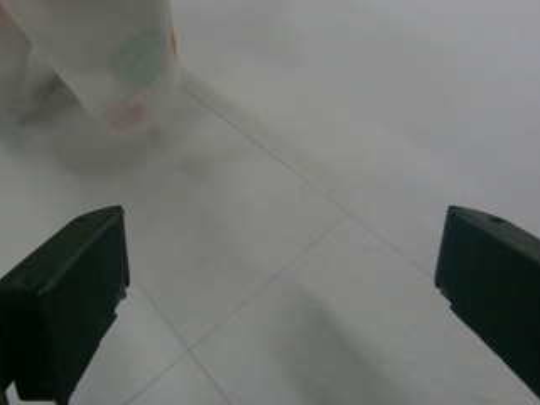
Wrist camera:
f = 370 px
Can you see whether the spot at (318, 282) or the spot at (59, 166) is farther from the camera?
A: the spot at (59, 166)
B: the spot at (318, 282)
A
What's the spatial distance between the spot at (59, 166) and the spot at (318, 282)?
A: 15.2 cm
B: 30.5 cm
A
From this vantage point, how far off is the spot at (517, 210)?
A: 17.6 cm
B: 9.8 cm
A
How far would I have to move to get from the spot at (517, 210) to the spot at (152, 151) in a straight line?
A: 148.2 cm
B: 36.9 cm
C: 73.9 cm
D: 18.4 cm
D
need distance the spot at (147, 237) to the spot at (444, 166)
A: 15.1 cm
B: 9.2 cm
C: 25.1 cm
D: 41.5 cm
A
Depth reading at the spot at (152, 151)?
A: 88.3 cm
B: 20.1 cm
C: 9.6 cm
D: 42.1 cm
B
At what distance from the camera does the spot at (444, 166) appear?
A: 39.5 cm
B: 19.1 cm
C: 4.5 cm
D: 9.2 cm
B
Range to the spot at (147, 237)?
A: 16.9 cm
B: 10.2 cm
A
